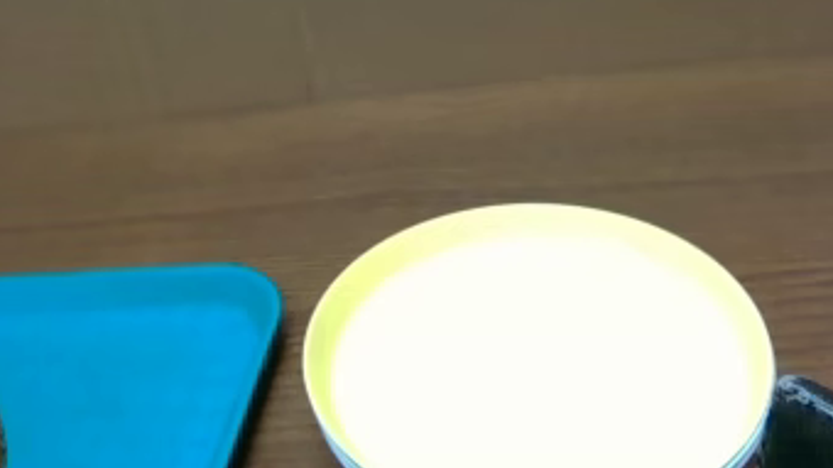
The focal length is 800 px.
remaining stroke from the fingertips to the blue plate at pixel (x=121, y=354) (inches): 9
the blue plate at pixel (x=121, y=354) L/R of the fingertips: left
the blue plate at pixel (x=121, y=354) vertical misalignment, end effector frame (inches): down by 8
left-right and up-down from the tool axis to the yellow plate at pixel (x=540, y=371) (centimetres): right by 7, down by 16
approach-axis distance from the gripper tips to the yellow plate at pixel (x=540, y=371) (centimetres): 19
